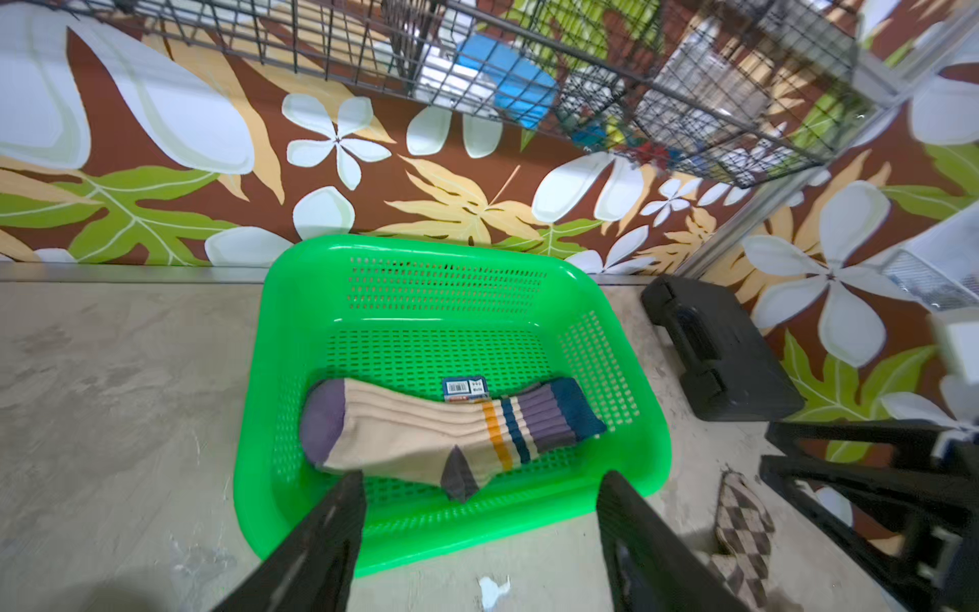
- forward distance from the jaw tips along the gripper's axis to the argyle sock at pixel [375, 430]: 17 cm.
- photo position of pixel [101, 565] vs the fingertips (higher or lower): Lower.
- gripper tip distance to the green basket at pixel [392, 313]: 34 cm.
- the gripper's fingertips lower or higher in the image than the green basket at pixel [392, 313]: Lower.
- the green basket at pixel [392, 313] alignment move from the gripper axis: Left 11 cm, down 11 cm.
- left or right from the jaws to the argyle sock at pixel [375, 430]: Left.
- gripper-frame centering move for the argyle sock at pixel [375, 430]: Left 10 cm, down 16 cm.
